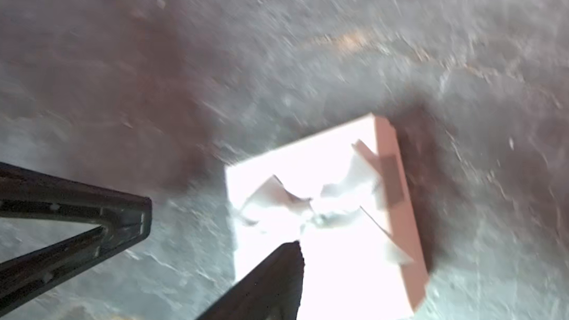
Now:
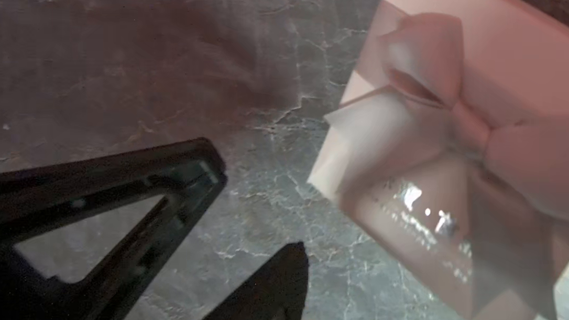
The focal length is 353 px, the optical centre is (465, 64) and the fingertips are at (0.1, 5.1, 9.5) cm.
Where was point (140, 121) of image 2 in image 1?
[124, 114]
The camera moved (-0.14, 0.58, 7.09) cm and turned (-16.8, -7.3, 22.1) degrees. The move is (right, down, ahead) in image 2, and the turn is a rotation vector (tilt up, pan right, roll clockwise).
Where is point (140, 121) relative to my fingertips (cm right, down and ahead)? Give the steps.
Match in image 1: (124, 114)
Lens distortion: small
Without the rotation = (124, 114) rotated by (16.8, 7.3, -22.1) degrees = (231, 113)
Disparity in x = 231 - 140 = 91 px
Pixels from centre = 231 - 465 = -234 px
Depth = (focal length * move right - pixels from centre * move ahead) / disparity = (353 * (-0.14) - (-234) * 7.09) / 91 = (-49.42 - (-1659.06)) / 91 = 1609.64 / 91 = 17.7 cm
Right of the camera: about -16.3 cm
Down from the camera: about 2.7 cm
From the fingertips = (right, down, depth) - fingertips = (-16.3, 2.7, 17.7) - (0.1, 5.1, 9.5) = (-16.4, -2.4, 8.2) cm
Between the fingers? no
